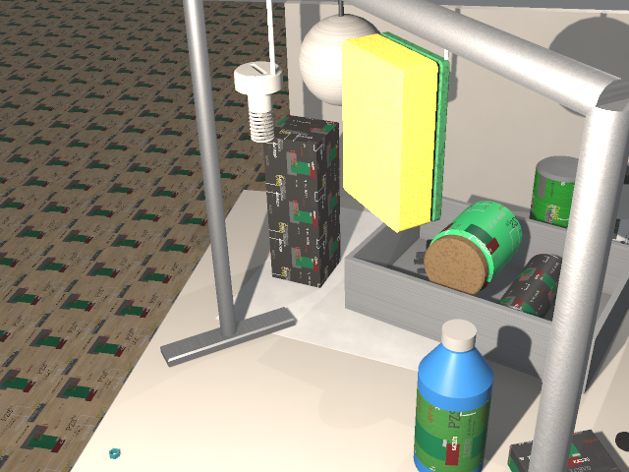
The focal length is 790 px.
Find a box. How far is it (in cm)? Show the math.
Location: (304, 200)
Endpoints: (300, 117), (303, 283)
Apparent size = √((303 − 300)² + (283 − 117)²) = 166 px
True size ≈ 21.6 cm
Depth = focal length × true size / apparent size = 790 × 21.6 / 166 = 102.8 cm
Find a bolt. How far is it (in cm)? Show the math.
Location: (259, 96)
Endpoints: (258, 62), (258, 142)
Apparent size = 142 − 62 = 80 px
True size ≈ 6.3 cm
Depth = focal length × true size / apparent size = 790 × 6.3 / 80 = 62.2 cm
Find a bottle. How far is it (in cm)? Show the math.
Location: (452, 403)
Endpoints: (417, 394), (491, 398)
Apparent size = √((491 − 417)² + (398 − 394)²) = 74 px
True size ≈ 6.5 cm
Depth = focal length × true size / apparent size = 790 × 6.5 / 74 = 69.4 cm
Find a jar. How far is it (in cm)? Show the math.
Location: (473, 248)
Endpoints: (448, 224), (498, 274)
Apparent size = √((498 − 448)² + (274 − 224)²) = 71 px
True size ≈ 8.2 cm
Depth = focal length × true size / apparent size = 790 × 8.2 / 71 = 91.2 cm
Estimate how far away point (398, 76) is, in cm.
38.4
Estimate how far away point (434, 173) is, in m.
0.422
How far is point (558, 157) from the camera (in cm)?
108.9
